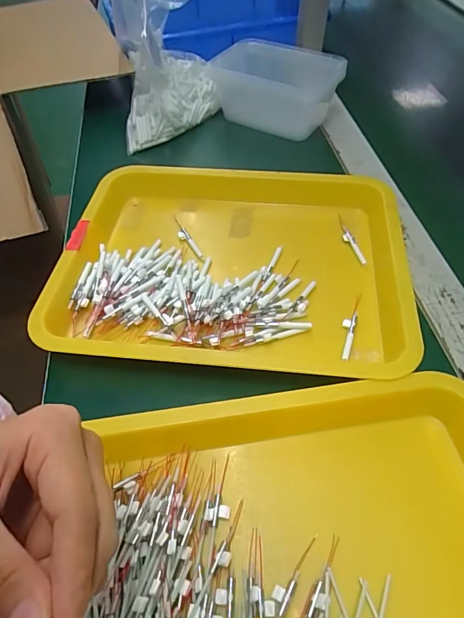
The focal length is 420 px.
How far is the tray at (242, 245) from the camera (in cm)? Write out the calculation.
Endpoints: (32, 309), (423, 341)
True size ~ 39.7 cm
Size in the image = sqrt((423 - 32)**2 + (341 - 309)**2) = 392 px
Distance = focal length * true size / size in the image = 420 * 39.7 / 392 = 42.5 cm
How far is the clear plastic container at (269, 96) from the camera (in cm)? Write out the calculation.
Endpoints: (209, 68), (334, 94)
True size ~ 19.3 cm
Size in the image = sqrt((334 - 209)**2 + (94 - 68)**2) = 128 px
Distance = focal length * true size / size in the image = 420 * 19.3 / 128 = 63.3 cm
